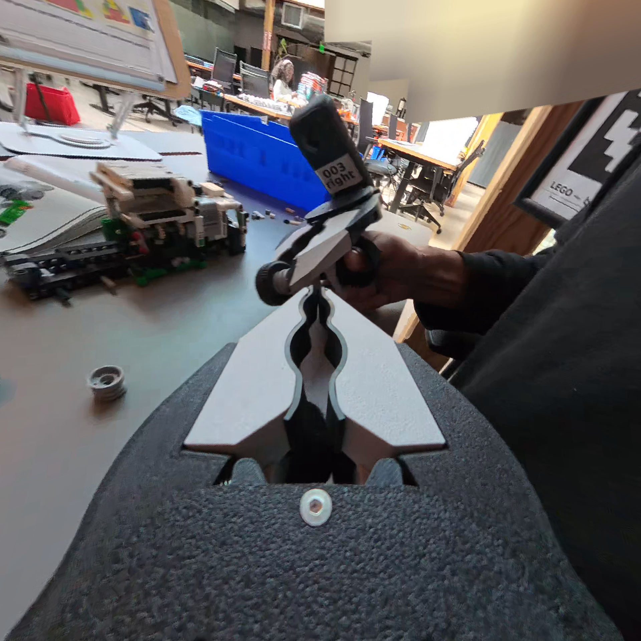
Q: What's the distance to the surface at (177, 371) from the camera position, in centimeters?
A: About 19.9cm from the camera.
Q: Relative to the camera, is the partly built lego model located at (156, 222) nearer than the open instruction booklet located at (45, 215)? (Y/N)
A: Y
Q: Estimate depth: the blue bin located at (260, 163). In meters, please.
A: 0.515m.
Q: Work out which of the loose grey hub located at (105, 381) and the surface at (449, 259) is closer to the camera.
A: The loose grey hub located at (105, 381) is closer.
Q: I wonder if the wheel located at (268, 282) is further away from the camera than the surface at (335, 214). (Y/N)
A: N
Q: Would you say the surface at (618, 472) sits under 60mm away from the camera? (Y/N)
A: N
